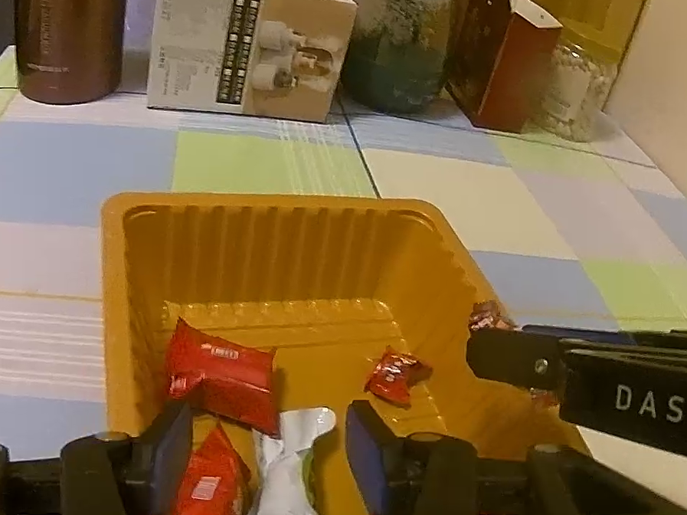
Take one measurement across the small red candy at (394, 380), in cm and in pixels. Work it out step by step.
Actual size ≈ 3.1 cm
Opposite edges: (382, 401), (411, 355)
Size in pixels = sqrt((411 - 382)^2 + (401 - 355)^2) = 54 px
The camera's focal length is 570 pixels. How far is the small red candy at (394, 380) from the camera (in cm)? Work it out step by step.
Depth = focal length * actual size / size in pixels = 570 * 3.1 / 54 = 32.7 cm
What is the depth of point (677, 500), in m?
0.278
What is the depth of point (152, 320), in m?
0.324
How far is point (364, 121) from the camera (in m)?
0.580
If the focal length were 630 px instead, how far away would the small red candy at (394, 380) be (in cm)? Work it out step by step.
Depth = focal length * actual size / size in pixels = 630 * 3.1 / 54 = 36.2 cm
